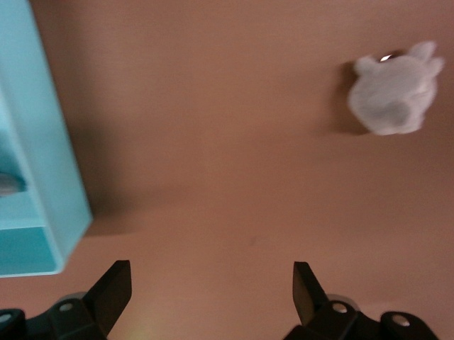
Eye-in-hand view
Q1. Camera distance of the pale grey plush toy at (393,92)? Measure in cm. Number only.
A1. 29.7

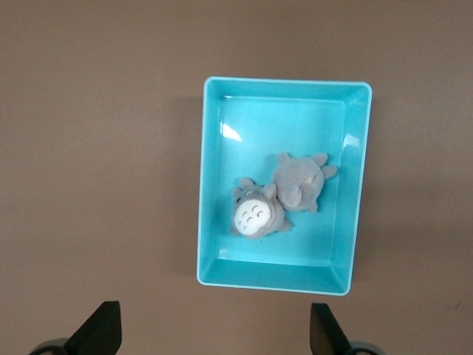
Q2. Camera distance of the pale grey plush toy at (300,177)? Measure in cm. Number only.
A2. 51.7

